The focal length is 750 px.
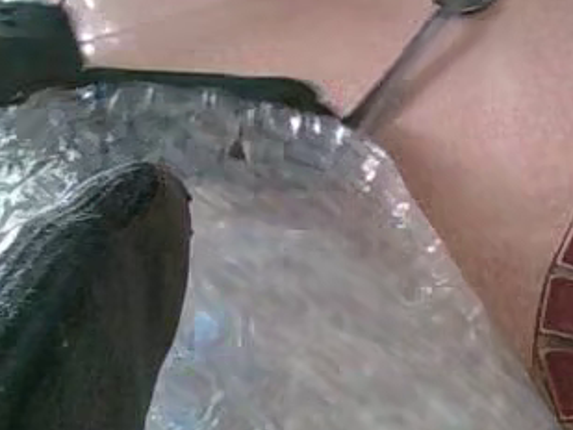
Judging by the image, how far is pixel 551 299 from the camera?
173 mm

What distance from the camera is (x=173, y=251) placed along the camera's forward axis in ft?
0.320

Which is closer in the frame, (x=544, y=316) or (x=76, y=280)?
(x=76, y=280)

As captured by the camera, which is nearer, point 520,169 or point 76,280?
point 76,280

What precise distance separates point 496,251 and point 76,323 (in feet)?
0.476

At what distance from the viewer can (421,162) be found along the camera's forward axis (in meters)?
0.236

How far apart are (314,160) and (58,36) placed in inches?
2.75

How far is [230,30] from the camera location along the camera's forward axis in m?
0.359

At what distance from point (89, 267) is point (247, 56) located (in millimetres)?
267

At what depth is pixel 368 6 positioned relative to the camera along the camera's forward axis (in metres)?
0.337

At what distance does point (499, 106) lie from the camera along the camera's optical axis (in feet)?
0.813

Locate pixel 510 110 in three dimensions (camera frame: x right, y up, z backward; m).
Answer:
(0.076, 0.036, -0.244)

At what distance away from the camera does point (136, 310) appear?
0.276 feet

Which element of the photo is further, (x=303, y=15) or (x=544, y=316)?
(x=303, y=15)

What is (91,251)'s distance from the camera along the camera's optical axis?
7.7 centimetres

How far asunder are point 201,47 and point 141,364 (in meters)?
0.285

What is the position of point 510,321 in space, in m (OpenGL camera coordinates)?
(0.054, -0.026, -0.174)

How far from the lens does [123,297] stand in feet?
0.263

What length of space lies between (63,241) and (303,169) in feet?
0.325

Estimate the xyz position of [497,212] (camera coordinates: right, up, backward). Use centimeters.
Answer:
(6.0, 0.1, -20.6)

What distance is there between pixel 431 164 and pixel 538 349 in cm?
8.7

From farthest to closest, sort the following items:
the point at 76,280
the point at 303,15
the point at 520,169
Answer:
the point at 303,15
the point at 520,169
the point at 76,280

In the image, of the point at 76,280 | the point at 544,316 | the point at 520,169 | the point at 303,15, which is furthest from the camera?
the point at 303,15
